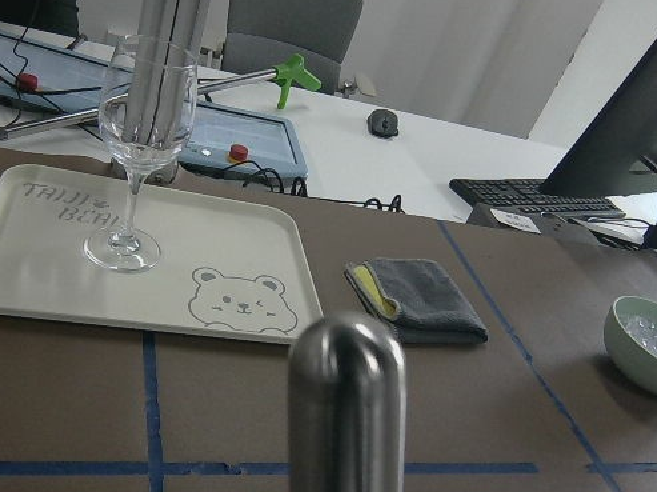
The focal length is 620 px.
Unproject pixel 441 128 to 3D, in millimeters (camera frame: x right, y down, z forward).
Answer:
(279, -290, 1558)

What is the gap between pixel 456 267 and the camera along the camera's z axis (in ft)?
2.52

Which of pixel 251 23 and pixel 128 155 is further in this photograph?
pixel 251 23

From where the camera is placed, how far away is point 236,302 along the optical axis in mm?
573

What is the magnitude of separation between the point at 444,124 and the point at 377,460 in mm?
1558

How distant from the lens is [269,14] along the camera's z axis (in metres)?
2.12

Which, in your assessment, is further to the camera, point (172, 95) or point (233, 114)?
point (233, 114)

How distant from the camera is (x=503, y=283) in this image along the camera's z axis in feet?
2.55

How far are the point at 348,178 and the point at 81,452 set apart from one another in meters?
0.81

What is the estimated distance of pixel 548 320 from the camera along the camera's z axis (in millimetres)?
736

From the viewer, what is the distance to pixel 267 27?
2138 millimetres

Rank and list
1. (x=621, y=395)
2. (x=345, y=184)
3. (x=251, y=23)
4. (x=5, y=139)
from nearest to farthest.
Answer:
(x=621, y=395)
(x=5, y=139)
(x=345, y=184)
(x=251, y=23)

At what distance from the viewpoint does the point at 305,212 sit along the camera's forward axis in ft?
2.48

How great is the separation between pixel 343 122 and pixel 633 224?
0.67m

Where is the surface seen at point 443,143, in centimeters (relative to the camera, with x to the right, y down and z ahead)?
(26.6, -23.9, 146.6)

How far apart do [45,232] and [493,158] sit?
116.0 cm

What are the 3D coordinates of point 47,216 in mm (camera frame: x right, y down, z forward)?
(-269, -28, 581)

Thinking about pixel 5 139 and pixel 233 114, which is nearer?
pixel 5 139

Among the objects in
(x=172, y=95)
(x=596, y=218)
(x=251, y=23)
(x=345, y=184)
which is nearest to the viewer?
(x=172, y=95)

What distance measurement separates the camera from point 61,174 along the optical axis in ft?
2.08

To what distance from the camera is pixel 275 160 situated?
103.4cm

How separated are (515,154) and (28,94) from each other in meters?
1.12

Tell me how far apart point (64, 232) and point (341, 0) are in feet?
5.85
